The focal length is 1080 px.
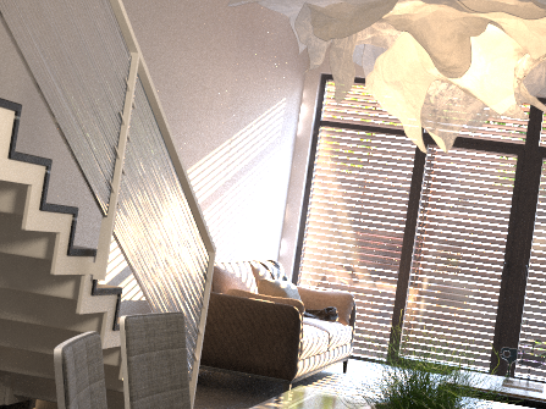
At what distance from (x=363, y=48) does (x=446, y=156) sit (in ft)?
26.8

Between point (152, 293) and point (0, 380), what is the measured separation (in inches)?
47.9

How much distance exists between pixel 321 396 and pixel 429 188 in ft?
25.8

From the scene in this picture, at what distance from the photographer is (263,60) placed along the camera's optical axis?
981 cm

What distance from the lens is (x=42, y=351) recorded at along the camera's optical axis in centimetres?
539

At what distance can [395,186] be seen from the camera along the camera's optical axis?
36.8 feet

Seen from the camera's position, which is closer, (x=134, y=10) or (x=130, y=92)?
(x=130, y=92)

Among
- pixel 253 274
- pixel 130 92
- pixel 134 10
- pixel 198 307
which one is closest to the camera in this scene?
pixel 130 92

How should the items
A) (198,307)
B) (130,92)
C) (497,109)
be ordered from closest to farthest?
(497,109), (130,92), (198,307)

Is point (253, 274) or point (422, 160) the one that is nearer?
point (253, 274)

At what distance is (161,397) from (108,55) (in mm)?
1727

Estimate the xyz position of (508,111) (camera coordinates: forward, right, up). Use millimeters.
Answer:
(2516, 555, 219)

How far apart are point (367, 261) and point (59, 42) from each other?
7.52m

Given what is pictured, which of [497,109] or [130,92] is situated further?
[130,92]

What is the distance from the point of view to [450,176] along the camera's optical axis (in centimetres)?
1107

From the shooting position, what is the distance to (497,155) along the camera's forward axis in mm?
10960

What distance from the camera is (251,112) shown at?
9666 millimetres

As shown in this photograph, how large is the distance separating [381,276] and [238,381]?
312 centimetres

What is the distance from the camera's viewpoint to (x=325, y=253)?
11366mm

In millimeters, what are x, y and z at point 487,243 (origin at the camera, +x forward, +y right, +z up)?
(10931, 2193, -398)

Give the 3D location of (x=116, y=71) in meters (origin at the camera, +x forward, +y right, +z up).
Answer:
(4.55, -0.65, 0.56)

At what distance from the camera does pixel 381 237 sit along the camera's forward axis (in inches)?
442

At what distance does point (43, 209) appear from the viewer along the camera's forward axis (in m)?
4.19
